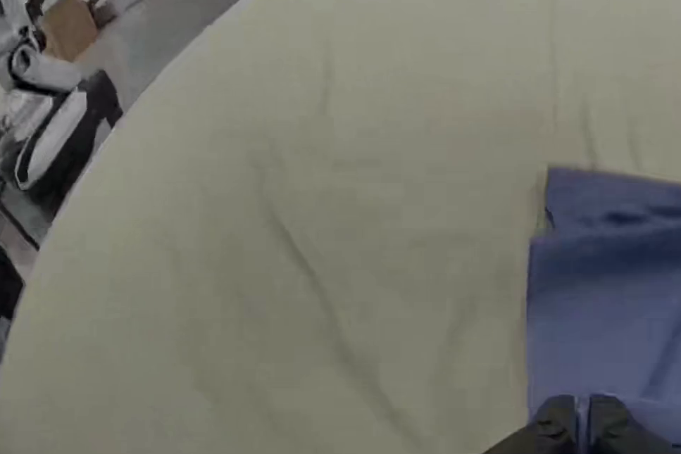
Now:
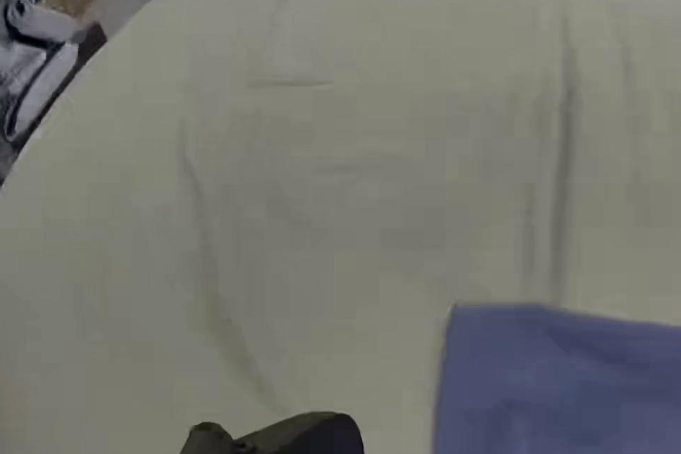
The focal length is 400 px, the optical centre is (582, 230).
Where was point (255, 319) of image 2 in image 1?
[369, 334]
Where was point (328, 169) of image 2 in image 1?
[409, 211]
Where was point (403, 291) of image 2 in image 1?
[493, 304]
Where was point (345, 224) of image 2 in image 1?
[436, 255]
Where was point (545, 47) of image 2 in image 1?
[568, 101]
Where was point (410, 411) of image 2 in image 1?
[511, 387]
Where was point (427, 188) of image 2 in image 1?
[498, 226]
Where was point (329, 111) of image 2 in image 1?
[395, 159]
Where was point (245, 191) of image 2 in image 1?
[332, 229]
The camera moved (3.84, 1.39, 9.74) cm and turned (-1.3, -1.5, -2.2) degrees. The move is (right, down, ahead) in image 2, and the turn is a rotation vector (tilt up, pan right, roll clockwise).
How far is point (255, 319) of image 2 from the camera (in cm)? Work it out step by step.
Same point in image 1: (369, 334)
Lens distortion: too large to triangulate
Depth by eye ≈ 18.9 cm
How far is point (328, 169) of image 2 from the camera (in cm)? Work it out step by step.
Same point in image 1: (409, 211)
Lens distortion: too large to triangulate
Depth by eye ≈ 26.0 cm
